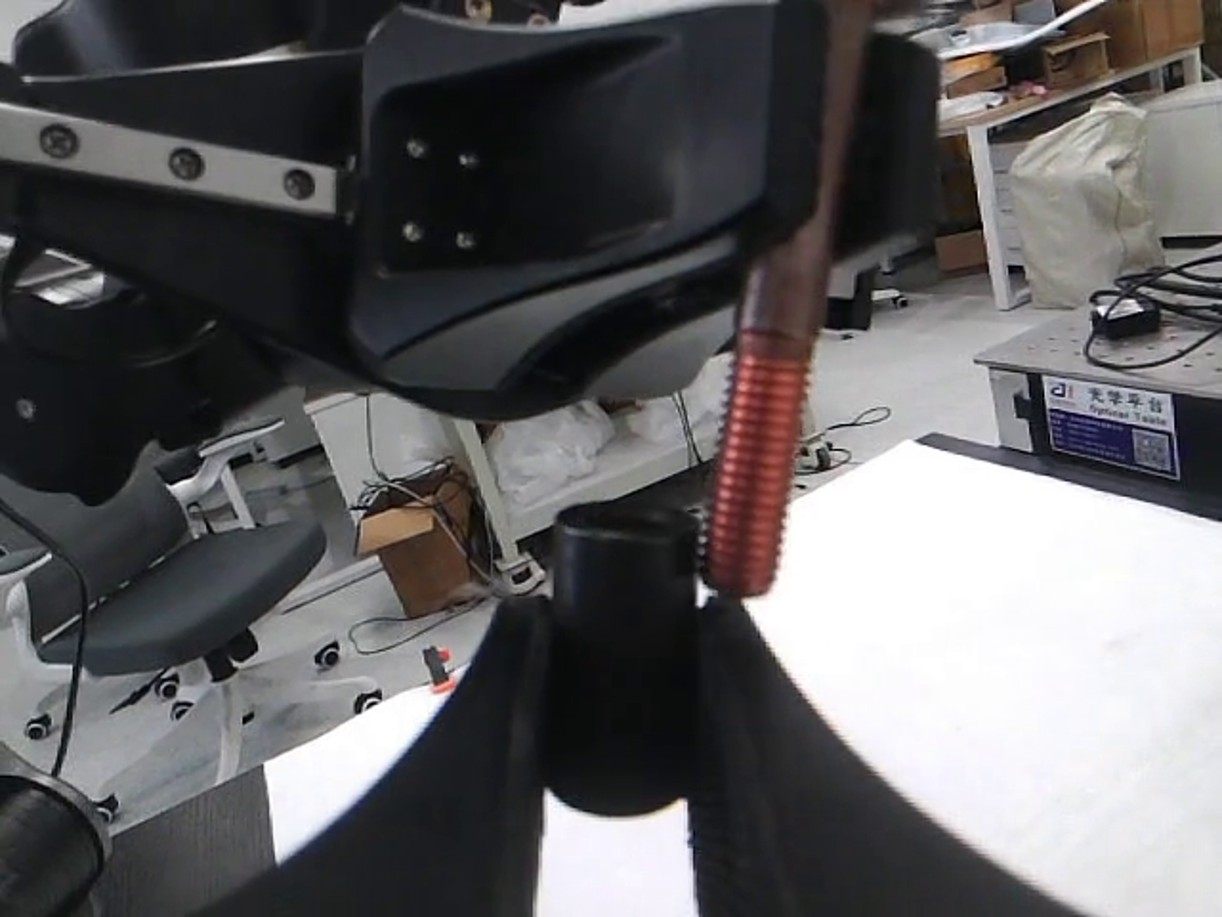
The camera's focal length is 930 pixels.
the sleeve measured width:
0.016 m
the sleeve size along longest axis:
0.035 m
